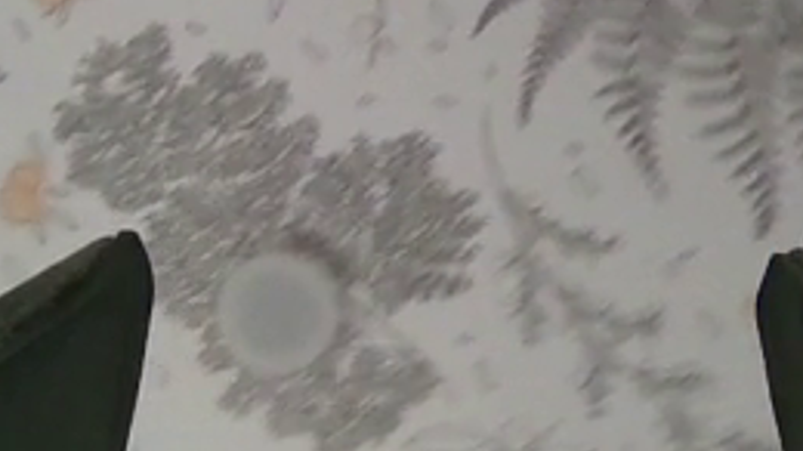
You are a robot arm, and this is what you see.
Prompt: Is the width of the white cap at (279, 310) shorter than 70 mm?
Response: yes

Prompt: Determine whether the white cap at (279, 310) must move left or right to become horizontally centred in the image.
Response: right

